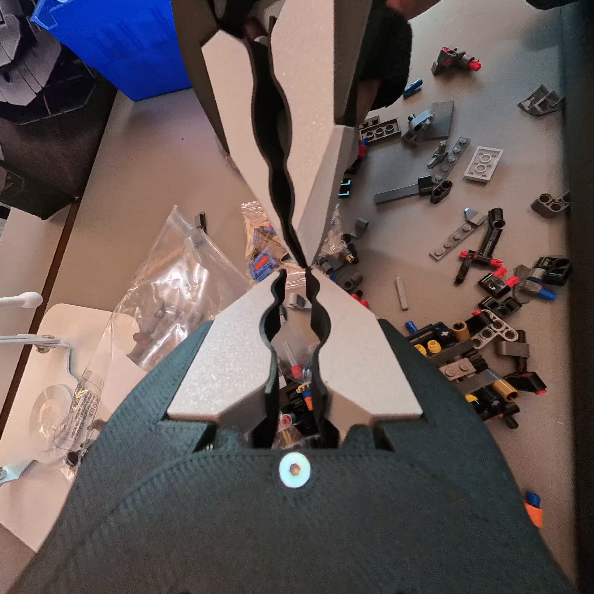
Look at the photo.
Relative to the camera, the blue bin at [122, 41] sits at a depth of 26.4 centimetres.
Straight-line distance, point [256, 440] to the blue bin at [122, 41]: 40.9 centimetres.
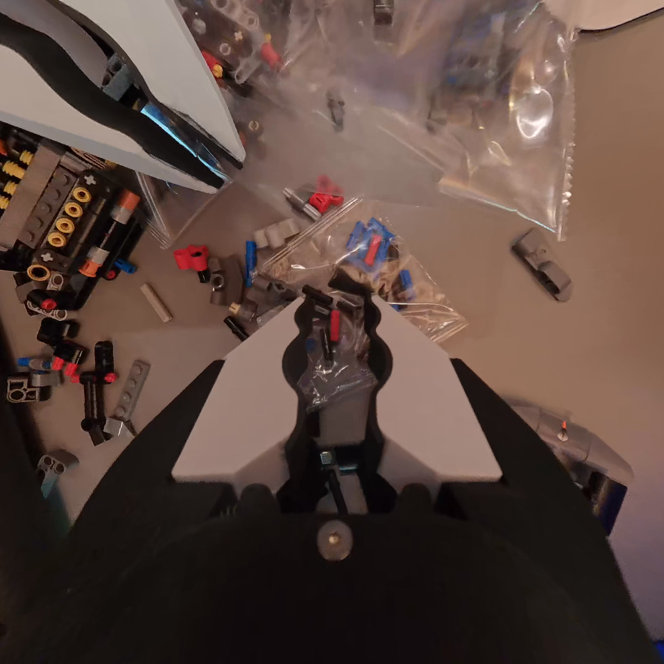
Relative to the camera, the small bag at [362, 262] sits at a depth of 15.7 centimetres.
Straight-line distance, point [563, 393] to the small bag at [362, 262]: 12.0 centimetres.
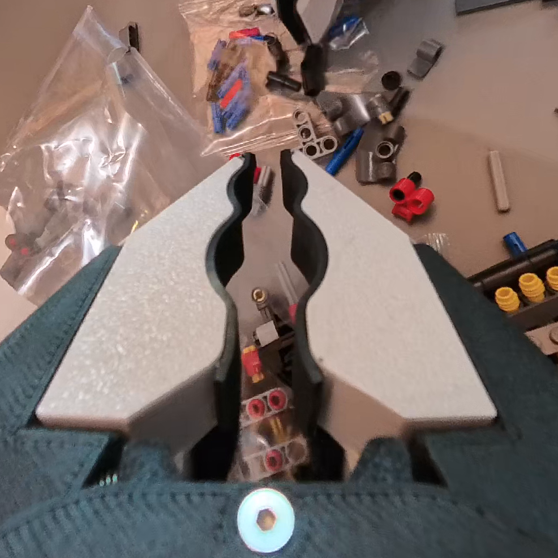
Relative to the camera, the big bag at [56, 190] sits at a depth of 22.8 centimetres.
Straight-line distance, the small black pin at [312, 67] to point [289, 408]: 14.3 centimetres.
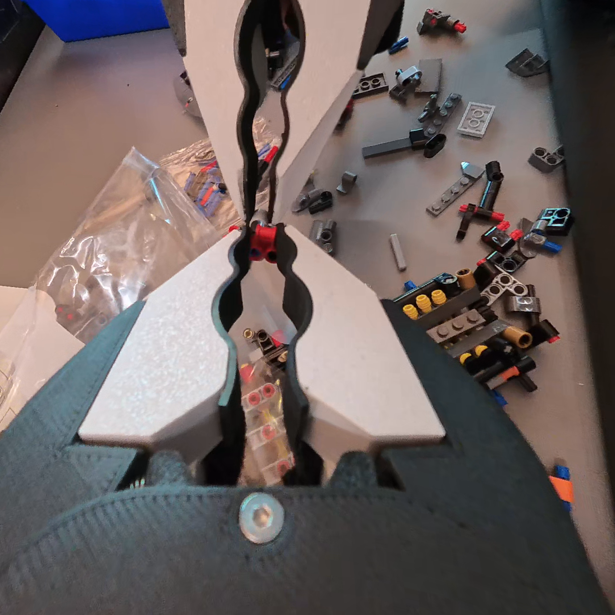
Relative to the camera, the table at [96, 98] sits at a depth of 31.2 centimetres.
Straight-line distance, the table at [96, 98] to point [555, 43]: 37.9 centimetres.
